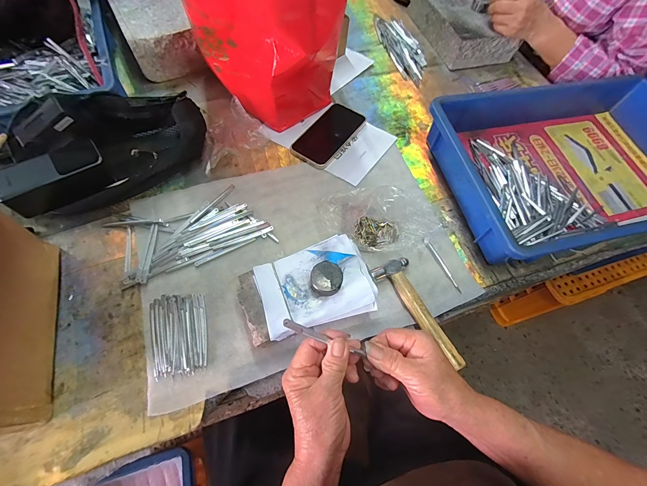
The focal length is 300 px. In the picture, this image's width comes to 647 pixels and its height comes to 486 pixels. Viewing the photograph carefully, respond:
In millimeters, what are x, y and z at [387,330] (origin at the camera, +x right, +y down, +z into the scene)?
(66, 89, 302)

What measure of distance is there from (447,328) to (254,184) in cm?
75.9

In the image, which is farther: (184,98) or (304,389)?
(184,98)

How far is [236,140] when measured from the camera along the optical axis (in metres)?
0.490

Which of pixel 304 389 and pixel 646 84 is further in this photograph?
pixel 646 84

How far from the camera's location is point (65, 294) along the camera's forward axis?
380 millimetres

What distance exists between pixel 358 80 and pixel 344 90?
0.042 m

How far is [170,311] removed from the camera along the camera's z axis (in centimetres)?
37.1

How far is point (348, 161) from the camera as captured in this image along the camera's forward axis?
1.656ft

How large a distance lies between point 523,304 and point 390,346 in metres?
0.739

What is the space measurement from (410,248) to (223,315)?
27.5cm

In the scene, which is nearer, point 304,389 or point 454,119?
point 304,389

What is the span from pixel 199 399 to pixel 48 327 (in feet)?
0.639

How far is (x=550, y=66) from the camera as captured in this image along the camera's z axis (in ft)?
2.072

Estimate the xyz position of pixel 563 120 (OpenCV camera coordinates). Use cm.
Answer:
(46.7, -23.7, 57.6)

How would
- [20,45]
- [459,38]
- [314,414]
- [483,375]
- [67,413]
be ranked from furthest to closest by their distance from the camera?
[483,375], [459,38], [20,45], [67,413], [314,414]

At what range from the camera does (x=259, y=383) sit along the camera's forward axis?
353 millimetres

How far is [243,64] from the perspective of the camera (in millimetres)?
458

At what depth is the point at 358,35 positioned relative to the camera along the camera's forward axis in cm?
65.4

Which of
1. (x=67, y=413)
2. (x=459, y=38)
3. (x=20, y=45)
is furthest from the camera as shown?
(x=459, y=38)

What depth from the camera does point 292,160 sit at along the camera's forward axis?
1.624ft

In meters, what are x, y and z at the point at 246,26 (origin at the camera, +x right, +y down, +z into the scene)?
(-0.101, -0.284, 0.390)

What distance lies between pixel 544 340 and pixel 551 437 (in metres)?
0.803
